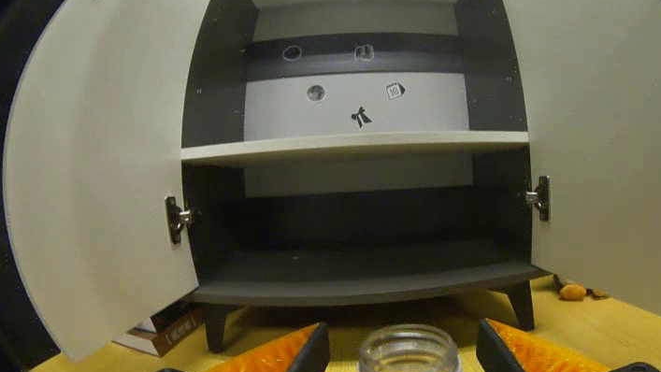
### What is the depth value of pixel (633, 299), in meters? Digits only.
0.144

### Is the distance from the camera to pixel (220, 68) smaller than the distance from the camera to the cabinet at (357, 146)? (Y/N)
N

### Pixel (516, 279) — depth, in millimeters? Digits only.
311

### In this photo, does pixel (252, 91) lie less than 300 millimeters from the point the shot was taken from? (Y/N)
N

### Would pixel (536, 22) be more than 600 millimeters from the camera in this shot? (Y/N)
N

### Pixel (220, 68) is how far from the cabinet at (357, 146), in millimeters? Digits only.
329

